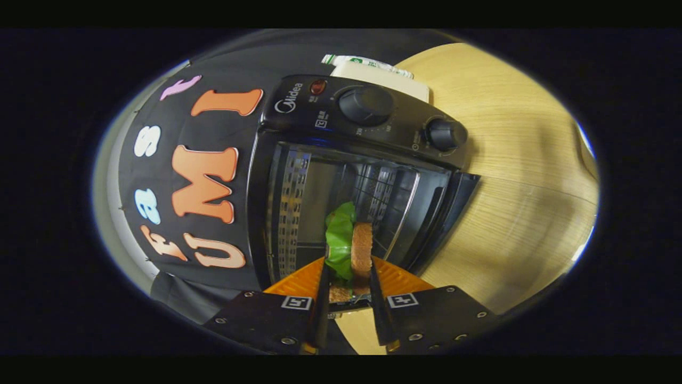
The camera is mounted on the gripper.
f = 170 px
### Depth comparison between the carton at (381, 74) and the point at (446, 150): which is farther? Answer in a sentence.
Of the pair the carton at (381, 74) and the point at (446, 150), the one farther out is the carton at (381, 74).

### Depth comparison between the point at (203, 209) and the point at (334, 120): which is farther? Answer in a sentence.
Of the pair the point at (203, 209) and the point at (334, 120), the one farther out is the point at (203, 209).

### Depth comparison between the point at (250, 227) and the point at (248, 100): which is farther? Answer in a sentence.
Of the pair the point at (250, 227) and the point at (248, 100), the one farther out is the point at (248, 100).

### i need the depth for the point at (315, 133)
Answer in a sentence.
The distance from the camera to the point at (315, 133) is 9.8cm.

### Say the depth of the point at (419, 282). Answer in a sentence.
Along the camera's viewing axis, the point at (419, 282) is 9.3cm out.

### Please determine how far apart the carton at (381, 74) and the point at (248, 100) are. Answer in a sentence.
The segment joining the carton at (381, 74) and the point at (248, 100) has a length of 48.1cm.

